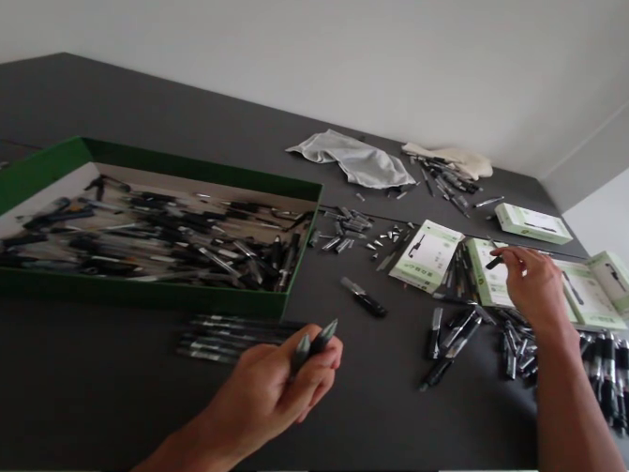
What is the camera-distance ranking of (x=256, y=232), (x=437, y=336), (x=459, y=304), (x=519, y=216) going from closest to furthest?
(x=437, y=336) → (x=459, y=304) → (x=256, y=232) → (x=519, y=216)

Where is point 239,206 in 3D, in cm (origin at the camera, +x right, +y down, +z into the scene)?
(-10.6, -5.8, 48.5)

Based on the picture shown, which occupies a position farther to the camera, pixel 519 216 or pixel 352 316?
pixel 519 216

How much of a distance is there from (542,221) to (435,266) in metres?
0.33

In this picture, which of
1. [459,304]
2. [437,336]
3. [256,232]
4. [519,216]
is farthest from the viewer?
[519,216]

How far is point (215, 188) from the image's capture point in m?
0.51

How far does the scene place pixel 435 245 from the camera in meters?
0.43

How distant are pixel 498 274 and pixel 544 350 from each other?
0.545 feet

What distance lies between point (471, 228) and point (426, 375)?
345mm

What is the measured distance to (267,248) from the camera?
0.41 meters

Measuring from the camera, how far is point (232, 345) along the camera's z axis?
1.076ft

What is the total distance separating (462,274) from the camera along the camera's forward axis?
1.398ft

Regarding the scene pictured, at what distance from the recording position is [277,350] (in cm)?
21.9

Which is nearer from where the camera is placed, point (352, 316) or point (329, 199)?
point (352, 316)

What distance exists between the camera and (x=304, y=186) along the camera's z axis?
0.42 metres

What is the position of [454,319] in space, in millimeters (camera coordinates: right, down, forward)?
(183, 148, 357)

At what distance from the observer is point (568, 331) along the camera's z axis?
25.6 centimetres

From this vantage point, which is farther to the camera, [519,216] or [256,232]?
[519,216]

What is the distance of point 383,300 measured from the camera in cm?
38.4

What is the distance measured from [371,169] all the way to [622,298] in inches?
21.44

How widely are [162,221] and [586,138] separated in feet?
3.10

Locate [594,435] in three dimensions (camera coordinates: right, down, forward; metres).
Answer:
(0.257, 0.251, 0.216)

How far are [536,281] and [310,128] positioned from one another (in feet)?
2.14
